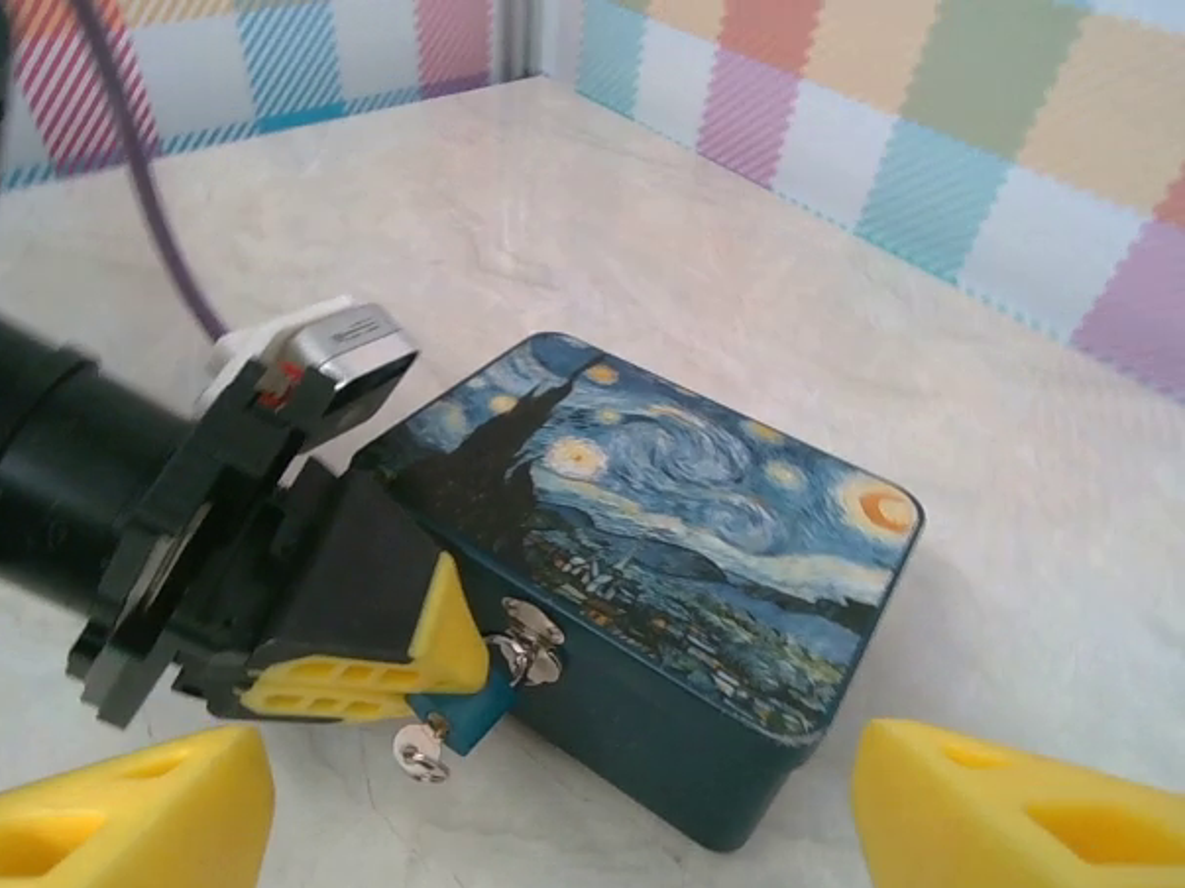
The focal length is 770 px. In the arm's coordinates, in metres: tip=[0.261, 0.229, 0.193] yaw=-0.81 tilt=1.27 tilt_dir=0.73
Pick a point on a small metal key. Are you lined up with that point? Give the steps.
Small metal key: at (423, 747)
Spot straight below the gripper: below the picture
Error right in the picture ≈ -0.026 m
Error up in the picture ≈ 0.059 m
Picture right, in the arm's axes = (cos(yaw), sin(yaw)) = (cos(-0.81), sin(-0.81)) = (0.689, -0.724)
Picture up, in the arm's axes = (-sin(yaw), cos(yaw)) = (0.724, 0.689)
Move = error right × picture right + error up × picture up = -0.026 × (0.689, -0.724) + 0.059 × (0.724, 0.689) = (0.025, 0.059) m
Goal = tip + move = (0.261, 0.229) + (0.025, 0.059) = (0.286, 0.288) m
Distance to move = √(0.025² + 0.059²) = 0.064 m
Lined up (within 0.02 m)? 0.064 ≥ 0.02, so no
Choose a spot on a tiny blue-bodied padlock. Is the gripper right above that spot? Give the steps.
Tiny blue-bodied padlock: at (484, 702)
Spot straight below the gripper: below the picture
Error right in the picture ≈ -0.011 m
Error up in the picture ≈ 0.074 m
Picture right, in the arm's axes = (cos(yaw), sin(yaw)) = (cos(-0.81), sin(-0.81)) = (0.689, -0.724)
Picture up, in the arm's axes = (-sin(yaw), cos(yaw)) = (0.724, 0.689)
Move = error right × picture right + error up × picture up = -0.011 × (0.689, -0.724) + 0.074 × (0.724, 0.689) = (0.046, 0.059) m
Goal = tip + move = (0.261, 0.229) + (0.046, 0.059) = (0.307, 0.288) m
Distance to move = √(0.046² + 0.059²) = 0.075 m
Lined up (within 0.02 m)? 0.075 ≥ 0.02, so no
